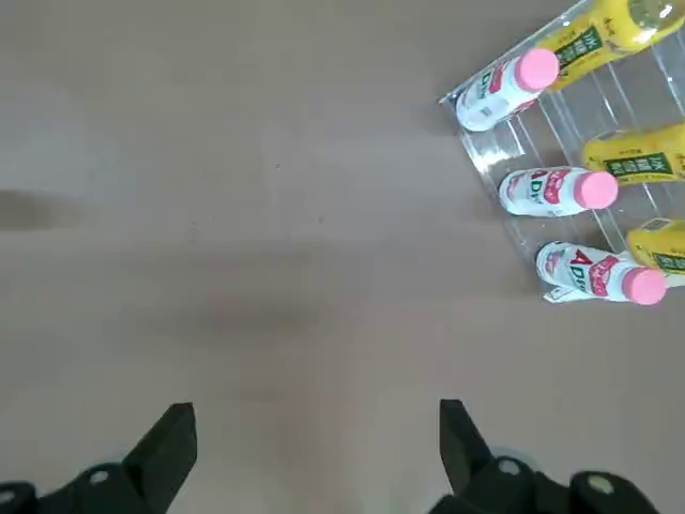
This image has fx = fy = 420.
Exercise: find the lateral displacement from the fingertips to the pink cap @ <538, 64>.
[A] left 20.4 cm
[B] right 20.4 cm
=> B
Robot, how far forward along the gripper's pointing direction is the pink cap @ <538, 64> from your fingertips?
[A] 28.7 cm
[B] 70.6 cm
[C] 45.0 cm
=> A
